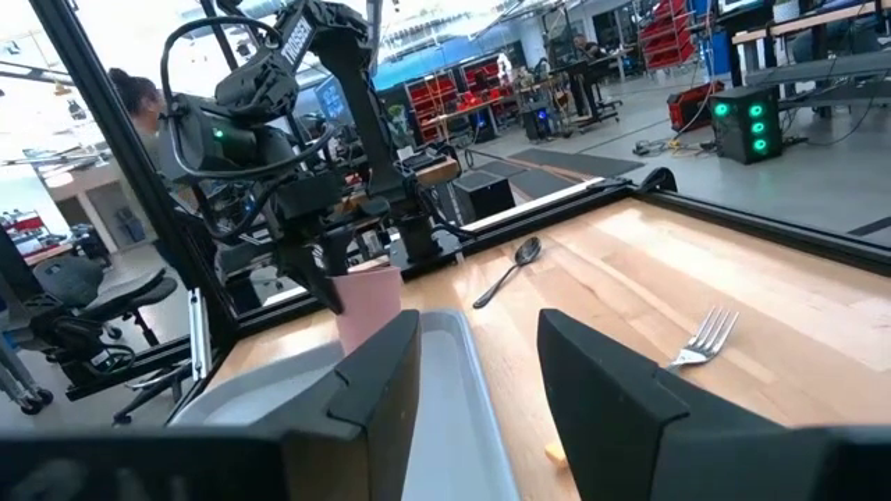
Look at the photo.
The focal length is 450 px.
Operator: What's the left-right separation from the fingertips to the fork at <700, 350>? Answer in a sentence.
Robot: The off-center distance of the fork at <700, 350> from the gripper centerline is 0.199 m to the right.
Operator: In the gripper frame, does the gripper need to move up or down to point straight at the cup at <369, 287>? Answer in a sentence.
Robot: To aim directly at the cup at <369, 287>, the end effector must shift, in its own frame, down.
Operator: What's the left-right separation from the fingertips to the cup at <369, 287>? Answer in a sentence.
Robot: The off-center distance of the cup at <369, 287> from the gripper centerline is 0.087 m to the left.
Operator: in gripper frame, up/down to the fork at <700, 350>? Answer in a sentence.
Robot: The TCP, moving up or down in the tool frame to center on the fork at <700, 350>, needs to go 0.151 m down.
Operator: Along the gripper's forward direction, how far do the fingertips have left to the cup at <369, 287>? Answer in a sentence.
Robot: The forward offset of the cup at <369, 287> from the gripper's fingertips along the approach axis is 0.311 m.
